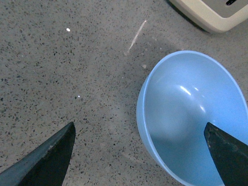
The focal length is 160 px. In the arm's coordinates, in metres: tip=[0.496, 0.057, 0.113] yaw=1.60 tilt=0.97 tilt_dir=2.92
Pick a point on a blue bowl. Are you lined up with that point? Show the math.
Blue bowl: pixel (190, 116)
Where the gripper would land if lowered vertically: (106, 140)
Gap right in the picture ≈ 0.114 m
Gap up in the picture ≈ 0.038 m
Picture right, in the arm's axes = (cos(yaw), sin(yaw)) = (cos(1.60), sin(1.60)) = (-0.029, 1.000)
Picture up, in the arm's axes = (-sin(yaw), cos(yaw)) = (-1.000, -0.029)
Move = gap right × picture right + gap up × picture up = 0.114 × (-0.029, 1.000) + 0.038 × (-1.000, -0.029) = (-0.041, 0.113) m
Target = tip + move = (0.496, 0.057) + (-0.041, 0.113) = (0.455, 0.170) m
Length of the move = √((-0.041)² + 0.113²) = 0.120 m
Lined up (within 0.02 m)? 0.120 ≥ 0.02, so no
